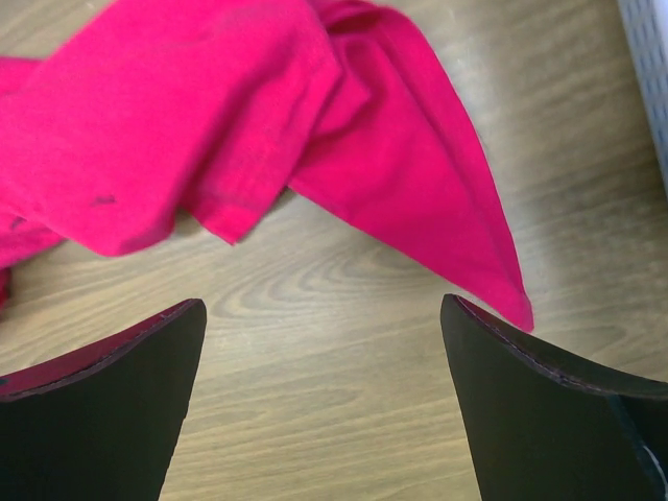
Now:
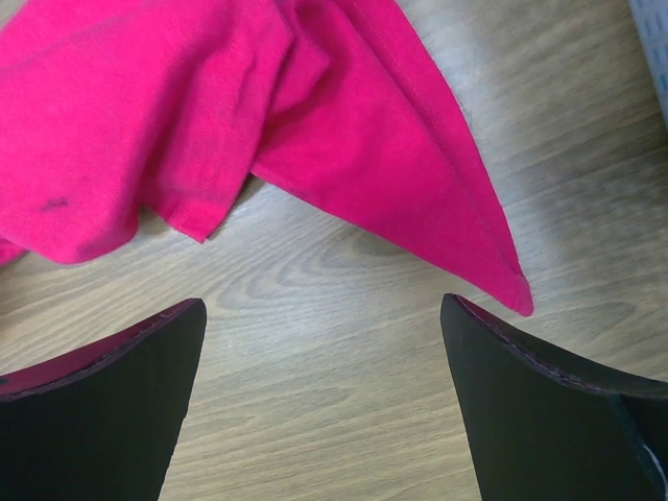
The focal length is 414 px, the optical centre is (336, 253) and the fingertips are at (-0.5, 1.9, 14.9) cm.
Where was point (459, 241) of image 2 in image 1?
[471, 260]
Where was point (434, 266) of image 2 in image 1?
[446, 281]
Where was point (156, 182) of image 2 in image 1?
[198, 187]
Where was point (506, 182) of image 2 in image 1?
[516, 210]
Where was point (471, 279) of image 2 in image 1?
[479, 294]
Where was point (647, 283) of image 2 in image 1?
[637, 310]
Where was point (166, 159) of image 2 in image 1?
[211, 167]
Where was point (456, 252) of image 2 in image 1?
[467, 269]
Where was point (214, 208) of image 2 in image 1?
[248, 215]
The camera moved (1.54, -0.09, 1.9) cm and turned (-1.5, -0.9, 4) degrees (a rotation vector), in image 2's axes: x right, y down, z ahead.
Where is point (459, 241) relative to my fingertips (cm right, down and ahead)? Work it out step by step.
In image 1: (471, 260)
Lens distortion: small
Corrected for the turn = (471, 260) rotated by (1.5, 0.9, -4) degrees = (478, 239)
Disparity in x = 478 - 459 = 19 px
Pixels from centre = 478 - 336 = 142 px
Depth = (focal length · move right - pixels from centre · move ahead) / disparity = (414 · 1.54 - 142 · 1.9) / 19 = (637.56 - 269.8) / 19 = 367.76 / 19 = 19.4 cm
Right of the camera = (x - centre x) · depth / focal length = (459 - 336) · 19.4 / 414 = 5.8 cm
Down from the camera = (y - centre y) · depth / focal length = (241 - 253) · 19.4 / 414 = -0.6 cm
Offset = (right, down, depth) - fingertips = (5.8, -0.6, 19.4) - (-0.5, 1.9, 14.9) = (6.3, -2.5, 4.5) cm
Would the fingertips close on that exact spot? no
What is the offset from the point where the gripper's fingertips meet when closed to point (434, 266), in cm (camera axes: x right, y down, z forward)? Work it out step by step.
In image 1: (446, 281)
Lens distortion: small
Corrected for the turn = (446, 281) rotated by (1.5, 0.9, -4) degrees = (454, 262)
Disparity in x = 454 - 434 = 20 px
Pixels from centre = 454 - 336 = 118 px
Depth = (focal length · move right - pixels from centre · move ahead) / disparity = (414 · 1.54 - 118 · 1.9) / 20 = (637.56 - 224.2) / 20 = 413.36 / 20 = 20.7 cm
Right of the camera = (x - centre x) · depth / focal length = (434 - 336) · 20.7 / 414 = 4.9 cm
Down from the camera = (y - centre y) · depth / focal length = (266 - 253) · 20.7 / 414 = 0.6 cm
Offset = (right, down, depth) - fingertips = (4.9, 0.6, 20.7) - (-0.5, 1.9, 14.9) = (5.4, -1.3, 5.8) cm
Would the fingertips close on that exact spot? no
